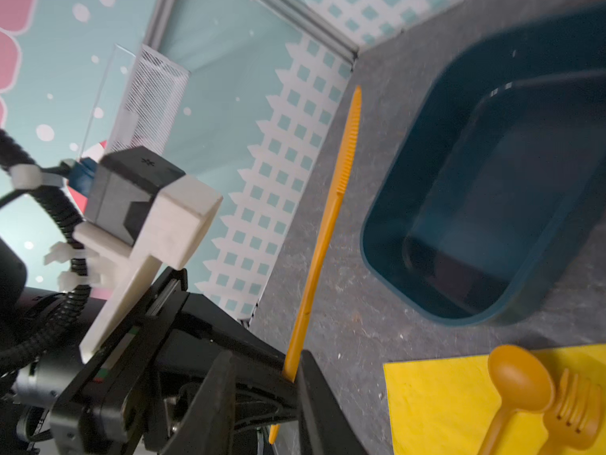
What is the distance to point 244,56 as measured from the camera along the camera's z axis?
1.945ft

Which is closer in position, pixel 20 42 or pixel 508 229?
pixel 508 229

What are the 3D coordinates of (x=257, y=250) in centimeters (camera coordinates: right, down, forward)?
(-13.1, 5.8, 73.0)

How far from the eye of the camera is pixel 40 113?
46.1 cm

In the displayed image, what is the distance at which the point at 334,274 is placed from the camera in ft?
1.536

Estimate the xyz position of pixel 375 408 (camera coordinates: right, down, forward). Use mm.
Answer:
(81, 196, 333)

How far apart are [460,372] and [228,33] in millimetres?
682

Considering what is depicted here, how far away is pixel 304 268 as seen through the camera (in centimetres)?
54.6

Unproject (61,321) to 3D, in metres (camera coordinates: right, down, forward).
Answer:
(-0.123, 0.045, 0.122)

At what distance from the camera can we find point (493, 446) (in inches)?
9.31

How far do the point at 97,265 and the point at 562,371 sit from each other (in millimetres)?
309

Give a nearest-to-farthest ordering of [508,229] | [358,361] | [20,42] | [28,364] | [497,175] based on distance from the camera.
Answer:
1. [28,364]
2. [508,229]
3. [497,175]
4. [358,361]
5. [20,42]

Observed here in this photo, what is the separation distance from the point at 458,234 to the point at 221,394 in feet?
0.992

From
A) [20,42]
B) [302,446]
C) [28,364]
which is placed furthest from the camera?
[20,42]

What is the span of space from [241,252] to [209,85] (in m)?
0.393

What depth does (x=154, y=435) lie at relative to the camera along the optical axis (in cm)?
13.3

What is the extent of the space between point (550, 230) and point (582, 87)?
0.498ft

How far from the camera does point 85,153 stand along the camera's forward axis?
0.510 meters

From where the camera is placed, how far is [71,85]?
471 millimetres

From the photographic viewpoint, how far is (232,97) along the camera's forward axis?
60.5 centimetres

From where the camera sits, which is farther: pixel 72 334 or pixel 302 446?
pixel 72 334

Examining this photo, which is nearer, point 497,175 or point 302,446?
point 302,446

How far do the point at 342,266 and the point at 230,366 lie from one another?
379mm
